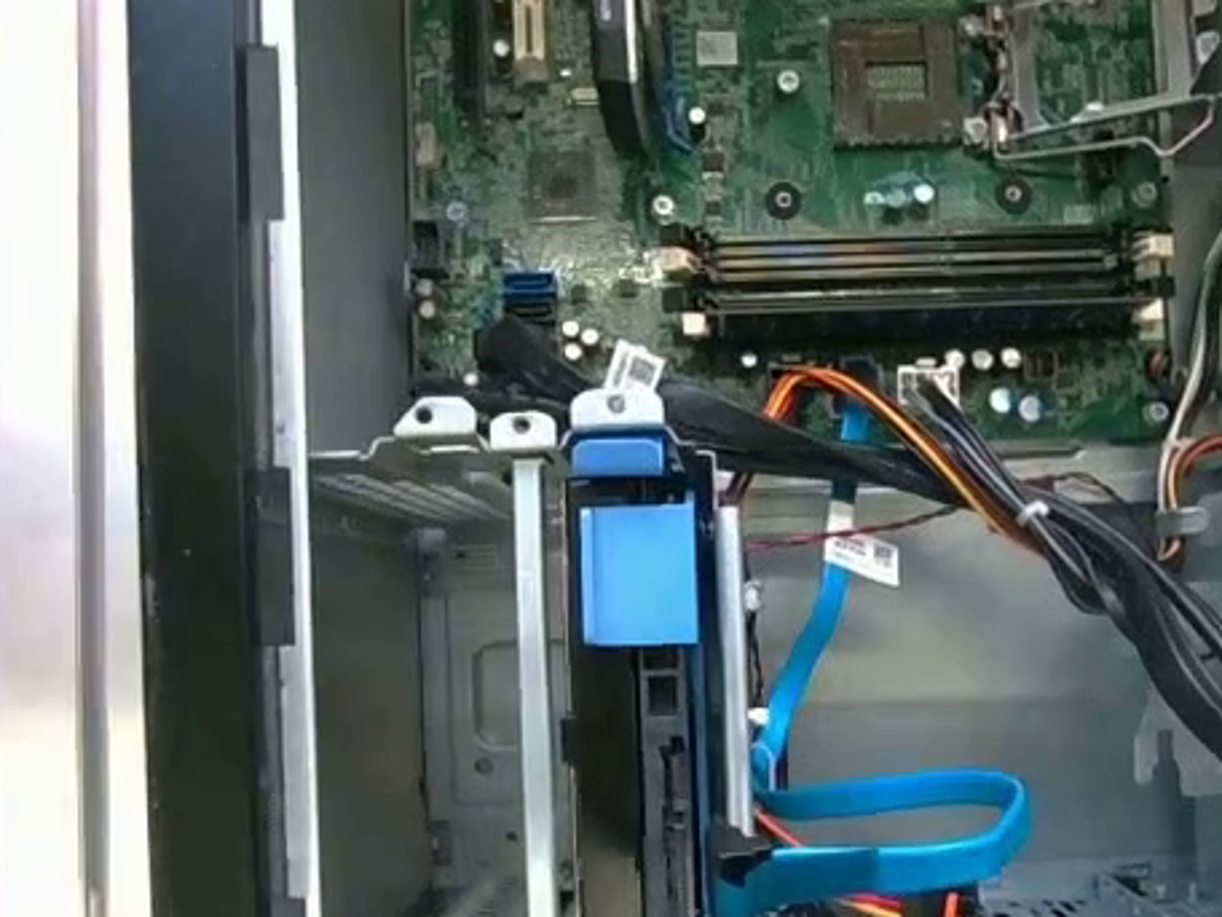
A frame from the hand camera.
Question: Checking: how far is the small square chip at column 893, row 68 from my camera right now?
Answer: 34.5 cm

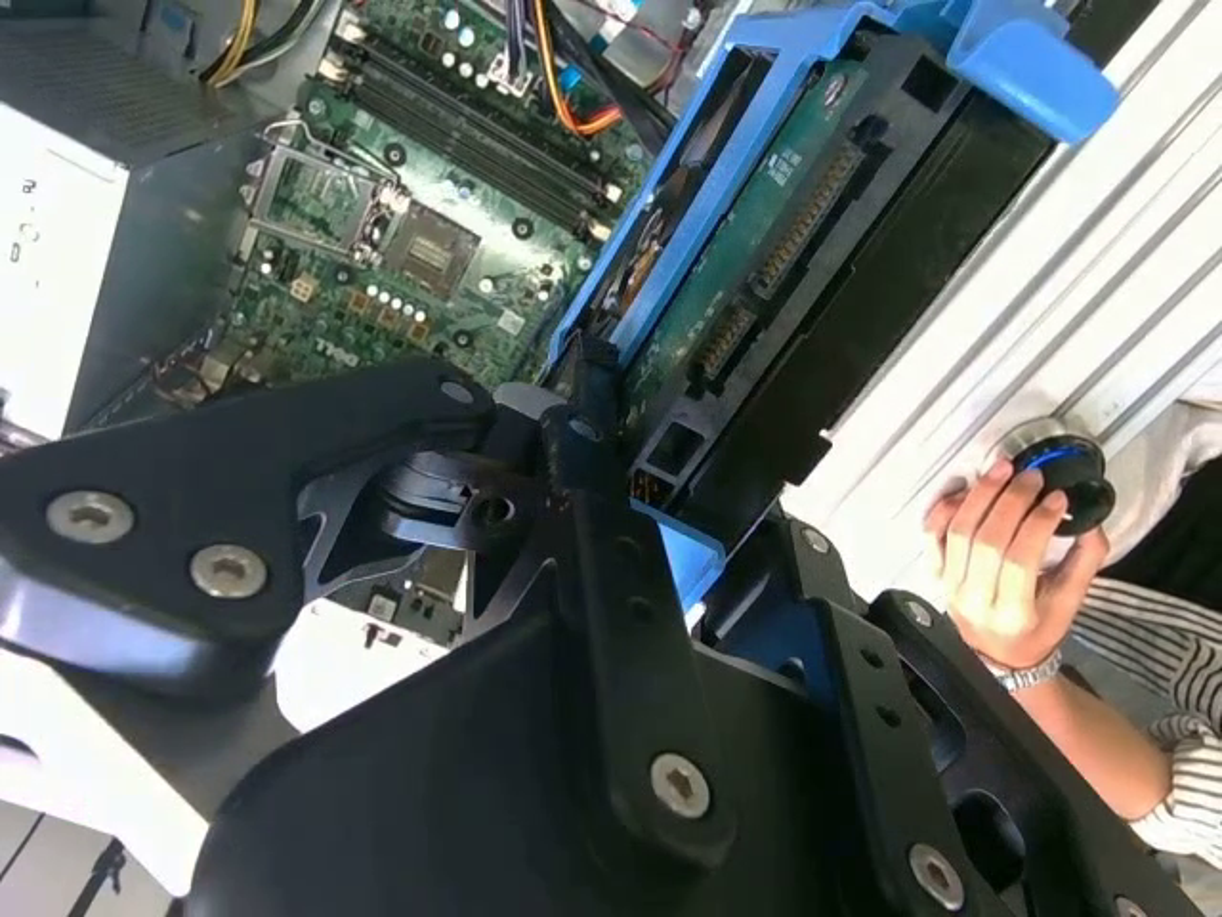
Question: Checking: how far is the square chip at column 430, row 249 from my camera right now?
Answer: 41.8 cm

